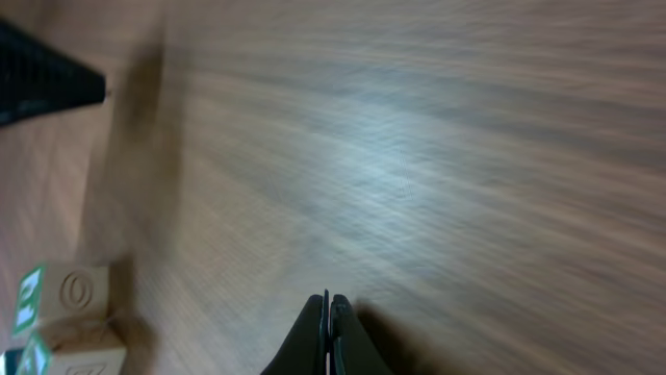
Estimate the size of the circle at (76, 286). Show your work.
Physical span ≈ 2.0 cm
Edges: (76, 271), (76, 310)
Span in the image = 310 − 271 = 39 px
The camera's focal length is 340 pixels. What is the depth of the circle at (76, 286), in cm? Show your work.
Depth = focal length × physical span ÷ span in the image = 340 × 2.0 ÷ 39 = 17.4 cm
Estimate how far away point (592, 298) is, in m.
0.069
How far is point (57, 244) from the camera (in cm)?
23.5
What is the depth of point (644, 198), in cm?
6.8
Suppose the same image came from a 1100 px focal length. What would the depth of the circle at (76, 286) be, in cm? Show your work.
Depth = focal length × physical span ÷ span in the image = 1100 × 2.0 ÷ 39 = 56.4 cm
